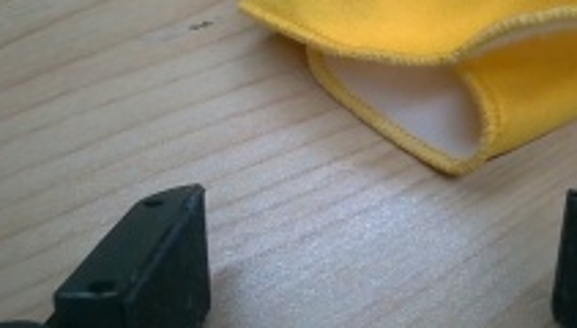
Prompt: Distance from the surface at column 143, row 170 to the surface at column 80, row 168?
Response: Roughly 13 mm.

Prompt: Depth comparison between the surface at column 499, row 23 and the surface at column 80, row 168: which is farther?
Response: The surface at column 80, row 168.

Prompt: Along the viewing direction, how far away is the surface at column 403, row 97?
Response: Roughly 125 mm.

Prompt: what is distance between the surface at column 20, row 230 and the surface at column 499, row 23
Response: Roughly 96 mm.

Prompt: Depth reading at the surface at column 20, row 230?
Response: Roughly 116 mm.

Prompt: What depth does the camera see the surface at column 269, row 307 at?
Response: Roughly 106 mm.

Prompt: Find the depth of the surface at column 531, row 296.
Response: Roughly 104 mm.

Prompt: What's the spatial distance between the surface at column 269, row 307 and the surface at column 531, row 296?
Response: Roughly 48 mm.

